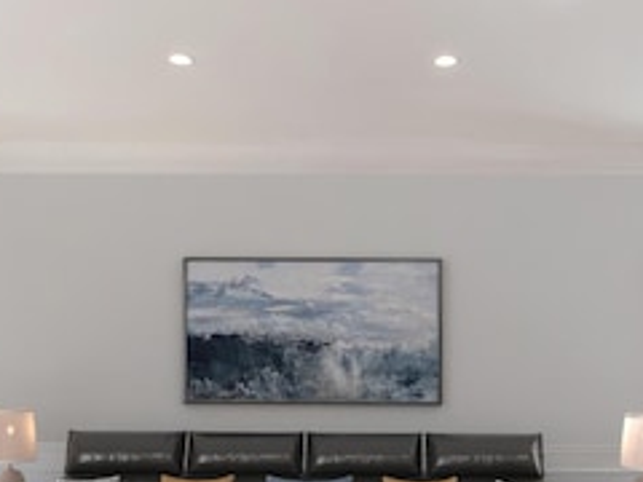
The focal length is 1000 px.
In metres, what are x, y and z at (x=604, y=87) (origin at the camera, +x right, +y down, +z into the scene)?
(1.40, -0.75, 5.02)

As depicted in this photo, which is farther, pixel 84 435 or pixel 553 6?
pixel 84 435

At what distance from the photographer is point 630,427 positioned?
5597 millimetres

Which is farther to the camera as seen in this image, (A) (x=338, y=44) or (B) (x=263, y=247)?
(B) (x=263, y=247)

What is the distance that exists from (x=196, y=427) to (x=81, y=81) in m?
2.31

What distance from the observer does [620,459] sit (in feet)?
19.3

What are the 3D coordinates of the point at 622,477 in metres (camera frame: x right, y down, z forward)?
(1.90, 1.49, 6.09)

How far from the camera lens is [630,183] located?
250 inches

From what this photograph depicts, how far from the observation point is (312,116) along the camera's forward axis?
566 cm

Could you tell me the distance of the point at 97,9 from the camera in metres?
4.09

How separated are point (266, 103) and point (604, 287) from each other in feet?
8.08

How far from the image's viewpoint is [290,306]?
628 cm

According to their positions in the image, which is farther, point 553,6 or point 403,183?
point 403,183

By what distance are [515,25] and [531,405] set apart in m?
2.81

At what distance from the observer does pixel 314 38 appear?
4.38m

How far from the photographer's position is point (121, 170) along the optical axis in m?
6.45

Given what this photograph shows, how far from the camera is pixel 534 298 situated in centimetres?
626

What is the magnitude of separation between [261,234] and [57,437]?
183cm

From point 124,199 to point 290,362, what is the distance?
1480mm

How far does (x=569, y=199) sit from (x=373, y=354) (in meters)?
1.58

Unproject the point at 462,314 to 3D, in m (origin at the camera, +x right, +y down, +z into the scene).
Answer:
(0.89, 0.47, 6.26)
